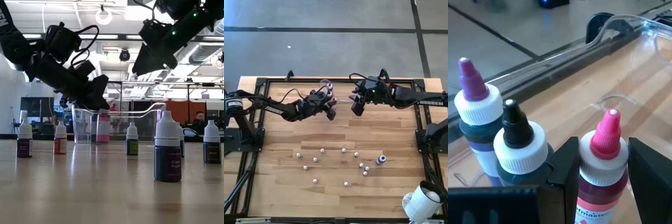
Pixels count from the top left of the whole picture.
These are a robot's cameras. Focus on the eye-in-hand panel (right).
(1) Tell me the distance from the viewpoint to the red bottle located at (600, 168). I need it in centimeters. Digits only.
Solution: 9.0
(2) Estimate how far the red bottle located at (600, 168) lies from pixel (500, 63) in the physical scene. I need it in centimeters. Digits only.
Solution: 206.9
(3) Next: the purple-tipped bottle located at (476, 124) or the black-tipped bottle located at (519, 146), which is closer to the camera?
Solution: black-tipped bottle
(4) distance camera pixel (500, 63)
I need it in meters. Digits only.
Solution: 2.018
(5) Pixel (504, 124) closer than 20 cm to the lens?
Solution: Yes.
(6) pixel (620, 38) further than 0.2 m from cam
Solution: Yes.
